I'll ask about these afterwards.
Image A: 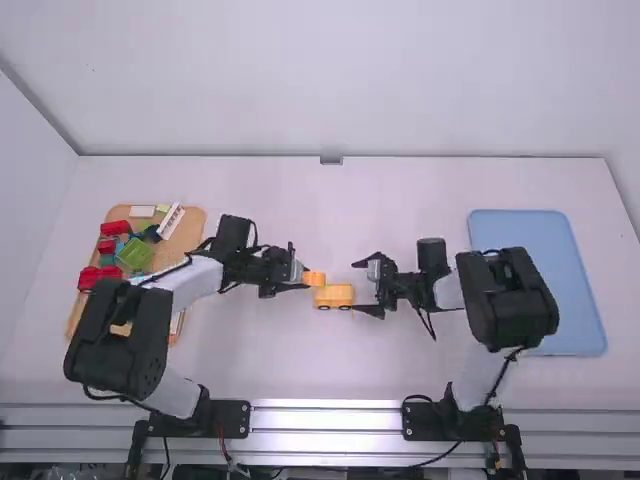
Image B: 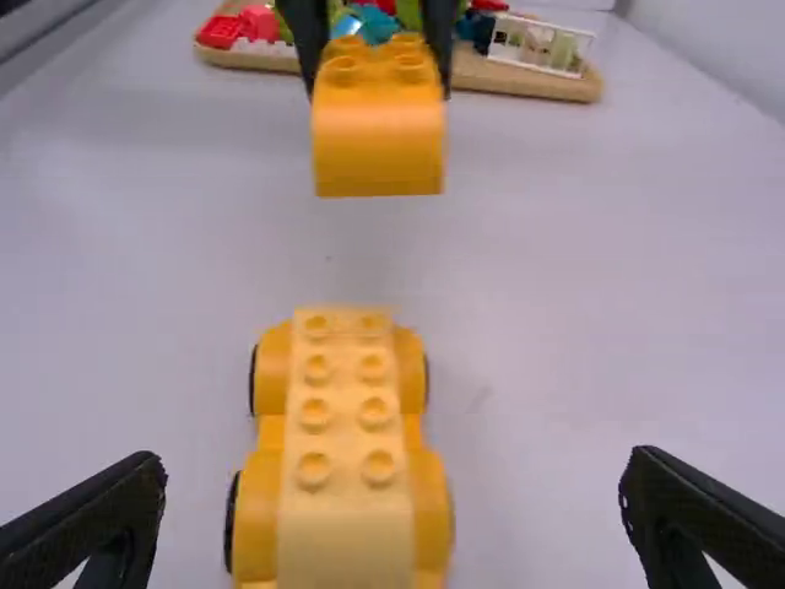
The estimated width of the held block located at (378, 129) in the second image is three centimetres.
